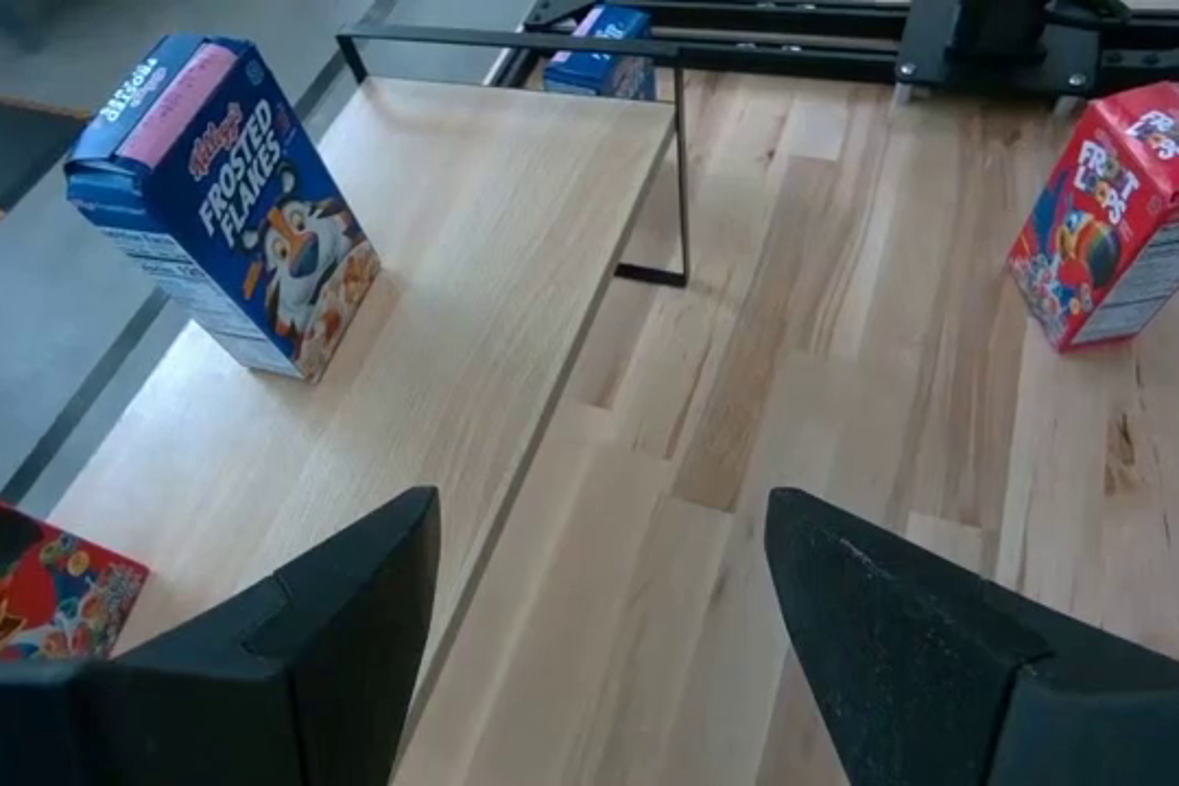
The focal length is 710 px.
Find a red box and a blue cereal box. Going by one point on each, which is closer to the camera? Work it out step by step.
Red box: pixel (1138, 210), depth ≈ 32.9 cm
Blue cereal box: pixel (201, 184), depth ≈ 23.7 cm
Comparison: 23.7 < 32.9
Answer: blue cereal box
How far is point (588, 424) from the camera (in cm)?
44.9
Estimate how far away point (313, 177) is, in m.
0.287
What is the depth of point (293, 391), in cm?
31.8
